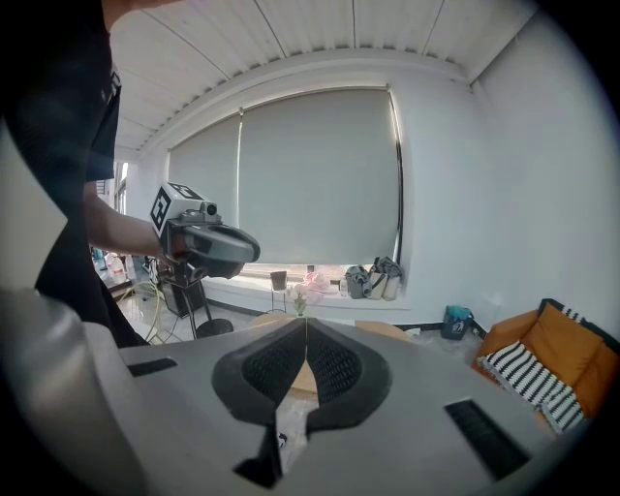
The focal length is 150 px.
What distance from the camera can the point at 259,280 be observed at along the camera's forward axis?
1.72 metres

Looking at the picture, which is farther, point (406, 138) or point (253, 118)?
point (253, 118)

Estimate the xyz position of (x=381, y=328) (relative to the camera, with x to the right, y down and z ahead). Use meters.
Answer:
(0.444, 0.510, 0.780)

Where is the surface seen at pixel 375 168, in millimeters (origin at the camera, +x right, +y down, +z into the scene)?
(651, -772, 1269)

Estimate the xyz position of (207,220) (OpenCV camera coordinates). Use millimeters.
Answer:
(-172, -44, 217)

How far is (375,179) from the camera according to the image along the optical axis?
1.29 meters

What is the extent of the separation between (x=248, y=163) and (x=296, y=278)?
4.907 ft

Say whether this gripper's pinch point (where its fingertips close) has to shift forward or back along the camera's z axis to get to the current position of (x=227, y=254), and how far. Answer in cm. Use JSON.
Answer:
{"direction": "forward", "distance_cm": 6.8}

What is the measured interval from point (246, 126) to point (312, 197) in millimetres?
1296

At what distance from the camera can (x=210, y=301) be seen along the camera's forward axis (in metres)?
1.77

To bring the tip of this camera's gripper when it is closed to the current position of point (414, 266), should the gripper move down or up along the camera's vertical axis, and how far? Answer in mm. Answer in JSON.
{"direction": "down", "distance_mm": 127}

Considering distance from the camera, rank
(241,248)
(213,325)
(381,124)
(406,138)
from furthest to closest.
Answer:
1. (213,325)
2. (381,124)
3. (406,138)
4. (241,248)

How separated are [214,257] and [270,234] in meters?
1.46

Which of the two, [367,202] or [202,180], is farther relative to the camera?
[202,180]

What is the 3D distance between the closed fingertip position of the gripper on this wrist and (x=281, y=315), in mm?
978

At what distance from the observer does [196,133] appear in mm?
1601

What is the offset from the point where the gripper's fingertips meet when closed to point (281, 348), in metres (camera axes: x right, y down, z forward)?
(-0.011, 0.013, -0.023)

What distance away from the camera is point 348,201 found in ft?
4.53

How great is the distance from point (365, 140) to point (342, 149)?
26.0cm

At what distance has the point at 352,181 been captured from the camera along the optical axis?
1.34m

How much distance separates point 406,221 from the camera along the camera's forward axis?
4.014ft

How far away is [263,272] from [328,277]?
0.81 m

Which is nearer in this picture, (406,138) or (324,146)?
(406,138)

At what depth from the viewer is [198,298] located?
5.550 ft

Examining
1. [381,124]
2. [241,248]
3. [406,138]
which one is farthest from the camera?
[381,124]

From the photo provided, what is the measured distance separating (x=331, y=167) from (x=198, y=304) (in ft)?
7.94

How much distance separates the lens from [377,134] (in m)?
1.20
